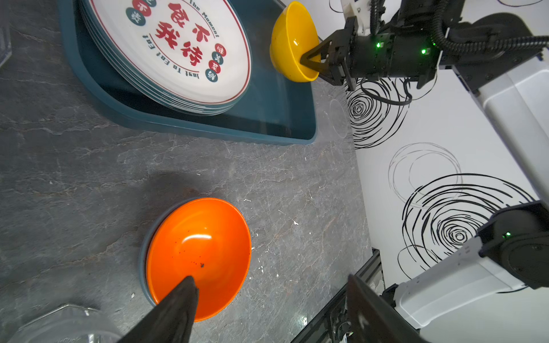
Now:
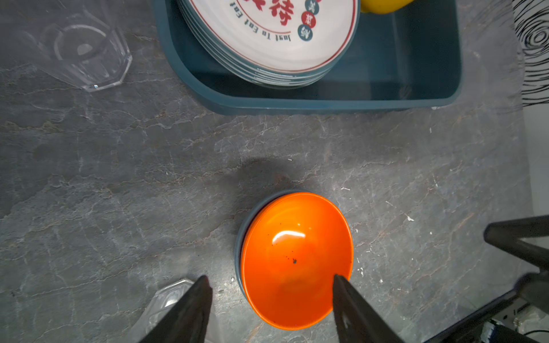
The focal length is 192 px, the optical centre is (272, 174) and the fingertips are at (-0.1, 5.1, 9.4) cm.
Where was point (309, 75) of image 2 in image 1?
[214, 108]
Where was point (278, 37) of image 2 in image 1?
[187, 73]
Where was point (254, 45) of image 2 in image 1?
[164, 74]
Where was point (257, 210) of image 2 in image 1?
[163, 217]
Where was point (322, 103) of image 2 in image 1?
[227, 131]
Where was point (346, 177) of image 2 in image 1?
[248, 191]
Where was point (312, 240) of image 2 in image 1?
[217, 241]
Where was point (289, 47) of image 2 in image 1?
[197, 83]
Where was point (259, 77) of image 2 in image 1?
[168, 101]
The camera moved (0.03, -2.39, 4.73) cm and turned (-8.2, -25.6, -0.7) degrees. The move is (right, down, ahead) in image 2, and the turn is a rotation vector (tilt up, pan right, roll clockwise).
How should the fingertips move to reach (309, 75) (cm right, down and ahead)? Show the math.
In image 1: (214, 108)
Lens distortion: small
With the camera's turn undone = (214, 108) rotated by (8.2, 25.6, 0.7) degrees = (302, 78)
Shift in x = 302 − 309 = -7 px, too small to triangulate
Depth by eye ≈ 19.8 cm
Right of the camera ≈ 3.8 cm
Down from the camera ≈ -9.6 cm
From the fingertips = (right, down, depth) − fingertips = (3.8, -9.6, 19.8) − (-0.1, 5.1, 9.4) = (3.9, -14.7, 10.4) cm
Between the fingers? no
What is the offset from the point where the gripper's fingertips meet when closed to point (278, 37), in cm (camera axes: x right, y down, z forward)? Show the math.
In image 1: (187, 73)
Lens distortion: small
With the camera's turn undone = (187, 73) rotated by (8.2, 25.6, 0.7) degrees = (276, 45)
Shift in y = 45 − 37 = 8 px, too small to triangulate
Depth by eye ≈ 20.6 cm
Right of the camera ≈ 0.6 cm
Down from the camera ≈ -13.8 cm
From the fingertips = (right, down, depth) − fingertips = (0.6, -13.8, 20.6) − (-0.1, 5.1, 9.4) = (0.7, -18.9, 11.2) cm
Between the fingers? no
